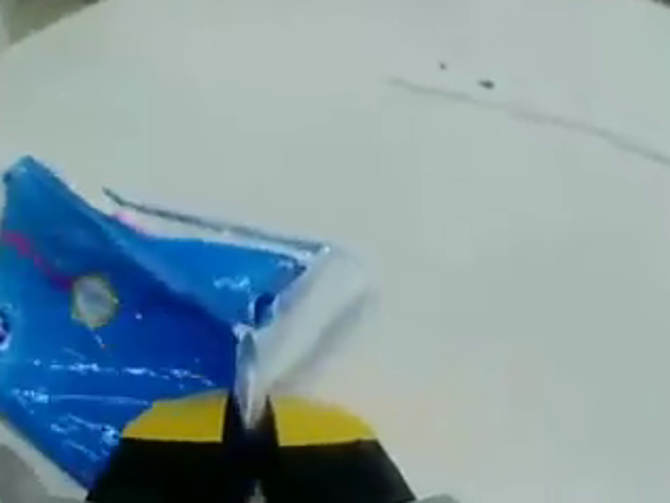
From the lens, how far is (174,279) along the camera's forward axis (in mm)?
126

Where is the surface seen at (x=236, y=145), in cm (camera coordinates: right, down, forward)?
(-5.0, -5.4, 22.0)

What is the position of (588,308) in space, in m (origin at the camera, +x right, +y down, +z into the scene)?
(0.097, 0.024, 0.151)

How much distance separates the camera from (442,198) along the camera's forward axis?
0.630ft

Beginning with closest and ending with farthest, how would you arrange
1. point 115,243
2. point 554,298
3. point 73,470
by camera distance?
point 73,470 → point 115,243 → point 554,298

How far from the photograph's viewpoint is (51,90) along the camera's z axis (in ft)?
0.924

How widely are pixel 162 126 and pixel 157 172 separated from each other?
0.156 feet

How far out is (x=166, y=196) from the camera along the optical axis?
0.192 metres

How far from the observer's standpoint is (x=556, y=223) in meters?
0.181

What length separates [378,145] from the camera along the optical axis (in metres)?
0.220

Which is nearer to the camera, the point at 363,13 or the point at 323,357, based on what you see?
the point at 323,357

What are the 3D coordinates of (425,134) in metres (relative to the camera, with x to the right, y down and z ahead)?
(0.049, -0.060, 0.228)

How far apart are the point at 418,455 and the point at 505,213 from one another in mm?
111

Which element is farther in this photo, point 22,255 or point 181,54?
point 181,54

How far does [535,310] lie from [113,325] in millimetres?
143

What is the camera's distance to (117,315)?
127 millimetres

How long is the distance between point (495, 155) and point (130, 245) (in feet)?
0.574

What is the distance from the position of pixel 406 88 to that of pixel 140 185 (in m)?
0.169

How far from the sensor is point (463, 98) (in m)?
0.256

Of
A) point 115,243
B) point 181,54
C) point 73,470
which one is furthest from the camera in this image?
point 181,54

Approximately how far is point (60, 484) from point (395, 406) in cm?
10.1

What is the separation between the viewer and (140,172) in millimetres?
205
